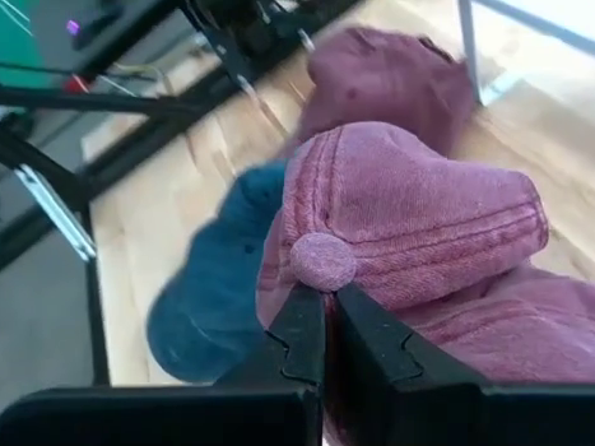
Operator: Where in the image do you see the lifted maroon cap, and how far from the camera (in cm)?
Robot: (412, 231), 11.4cm
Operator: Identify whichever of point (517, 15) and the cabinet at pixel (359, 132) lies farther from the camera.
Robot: I can't spot any cabinet.
